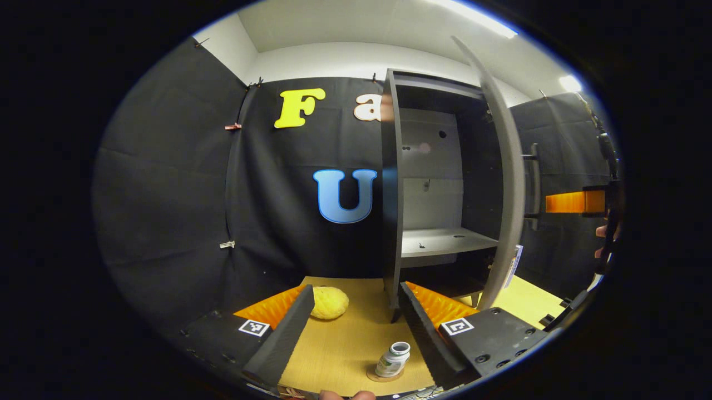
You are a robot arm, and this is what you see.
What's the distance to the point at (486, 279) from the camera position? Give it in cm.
45.6
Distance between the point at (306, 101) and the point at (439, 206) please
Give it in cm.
96.1
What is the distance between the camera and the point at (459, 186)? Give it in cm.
71.7
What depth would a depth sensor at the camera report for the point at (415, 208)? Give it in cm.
73.3
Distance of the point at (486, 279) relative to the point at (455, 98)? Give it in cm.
77.7
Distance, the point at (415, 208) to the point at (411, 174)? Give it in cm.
16.4
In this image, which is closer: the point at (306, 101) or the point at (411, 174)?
point at (411, 174)
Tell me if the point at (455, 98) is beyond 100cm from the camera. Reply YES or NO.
NO
